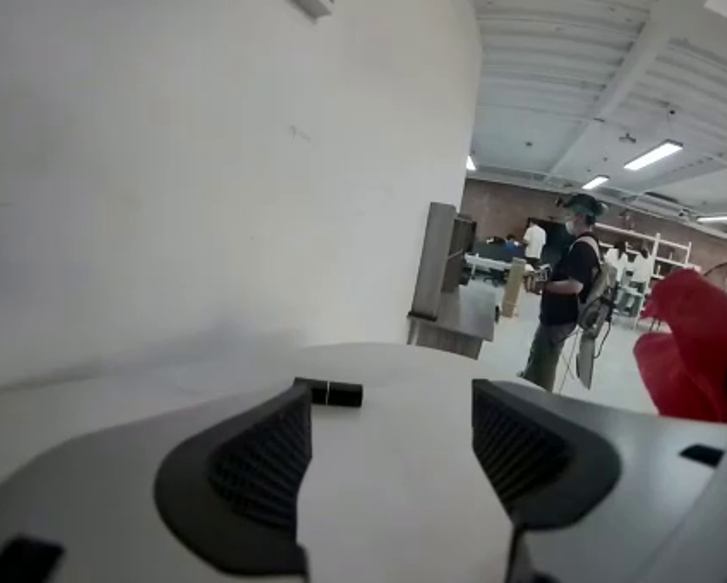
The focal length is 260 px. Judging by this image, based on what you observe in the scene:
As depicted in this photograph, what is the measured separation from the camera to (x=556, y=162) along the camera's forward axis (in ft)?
10.427

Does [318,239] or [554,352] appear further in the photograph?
[554,352]

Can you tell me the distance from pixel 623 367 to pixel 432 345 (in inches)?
107.30

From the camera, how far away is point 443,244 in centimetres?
121.0

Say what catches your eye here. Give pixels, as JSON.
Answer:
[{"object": "red cloth", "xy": [708, 348]}, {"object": "white tabletop", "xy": [376, 501]}]

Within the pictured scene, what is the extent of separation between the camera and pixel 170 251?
0.295 metres

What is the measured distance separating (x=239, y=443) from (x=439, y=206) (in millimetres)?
1266

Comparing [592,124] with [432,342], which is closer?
[432,342]

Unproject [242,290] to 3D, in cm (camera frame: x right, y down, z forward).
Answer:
(-20.1, 0.1, 41.9)

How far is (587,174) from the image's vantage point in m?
3.195

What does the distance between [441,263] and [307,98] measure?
0.999m

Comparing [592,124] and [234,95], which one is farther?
[592,124]

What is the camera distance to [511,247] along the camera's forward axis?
3.542 meters

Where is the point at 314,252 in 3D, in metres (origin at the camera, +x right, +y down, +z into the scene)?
(-0.106, -0.082, 0.554)

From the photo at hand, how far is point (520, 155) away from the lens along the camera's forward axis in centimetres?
343.6

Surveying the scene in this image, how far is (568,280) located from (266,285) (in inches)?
61.00

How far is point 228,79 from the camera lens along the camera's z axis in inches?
10.51

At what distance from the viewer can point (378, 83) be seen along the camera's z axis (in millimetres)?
541
